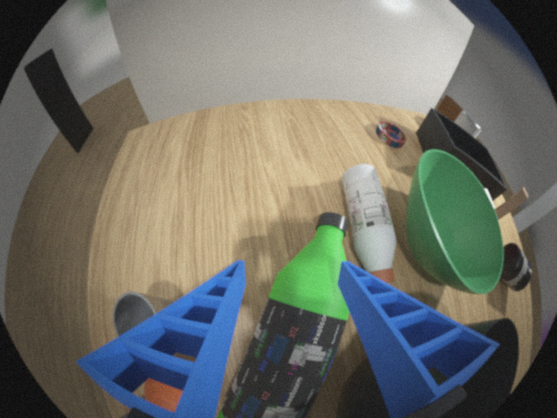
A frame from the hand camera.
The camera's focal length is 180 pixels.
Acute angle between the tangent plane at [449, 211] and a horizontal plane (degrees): 55
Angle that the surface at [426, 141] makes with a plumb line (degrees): 0
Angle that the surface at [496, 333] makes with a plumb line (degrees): 1
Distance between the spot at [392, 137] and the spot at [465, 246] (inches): 9.6
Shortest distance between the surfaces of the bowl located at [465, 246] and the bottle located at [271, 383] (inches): 2.9
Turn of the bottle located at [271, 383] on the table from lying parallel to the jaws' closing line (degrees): 71
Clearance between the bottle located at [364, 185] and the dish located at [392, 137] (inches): 5.1
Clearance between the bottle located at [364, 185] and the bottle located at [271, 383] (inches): 0.5
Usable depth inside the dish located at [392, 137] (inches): 0.5
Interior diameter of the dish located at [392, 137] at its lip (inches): 2.2
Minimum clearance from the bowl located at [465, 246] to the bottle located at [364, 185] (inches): 0.9
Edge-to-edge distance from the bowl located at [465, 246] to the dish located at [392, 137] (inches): 3.8
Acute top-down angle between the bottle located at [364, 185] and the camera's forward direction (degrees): 4
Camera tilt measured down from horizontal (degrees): 62
